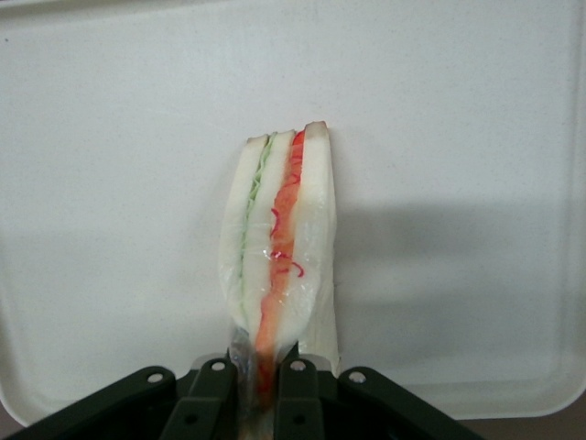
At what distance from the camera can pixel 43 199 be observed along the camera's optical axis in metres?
0.219

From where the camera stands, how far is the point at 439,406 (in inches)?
9.02

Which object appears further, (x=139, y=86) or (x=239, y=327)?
(x=139, y=86)

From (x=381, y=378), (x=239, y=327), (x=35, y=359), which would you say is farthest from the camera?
(x=35, y=359)

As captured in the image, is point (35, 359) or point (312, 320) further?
point (35, 359)

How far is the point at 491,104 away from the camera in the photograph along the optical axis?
0.629 ft

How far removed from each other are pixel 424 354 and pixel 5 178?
282mm

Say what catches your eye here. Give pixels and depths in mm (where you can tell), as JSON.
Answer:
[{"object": "tray", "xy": [477, 137]}, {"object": "sandwich", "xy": [279, 247], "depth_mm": 140}]

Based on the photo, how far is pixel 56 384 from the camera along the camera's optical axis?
24.5 centimetres

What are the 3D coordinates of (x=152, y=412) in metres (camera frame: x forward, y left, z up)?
(0.103, 0.042, -0.055)

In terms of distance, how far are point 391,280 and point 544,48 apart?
0.148 metres

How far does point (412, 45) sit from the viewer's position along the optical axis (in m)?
0.188

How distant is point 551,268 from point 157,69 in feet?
0.837

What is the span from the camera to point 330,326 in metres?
0.173

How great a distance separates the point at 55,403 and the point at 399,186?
27.5cm

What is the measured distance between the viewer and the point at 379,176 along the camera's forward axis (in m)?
0.203

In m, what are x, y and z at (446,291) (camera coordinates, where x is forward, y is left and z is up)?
(0.214, -0.091, -0.040)

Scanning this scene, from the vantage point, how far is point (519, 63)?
0.613 feet
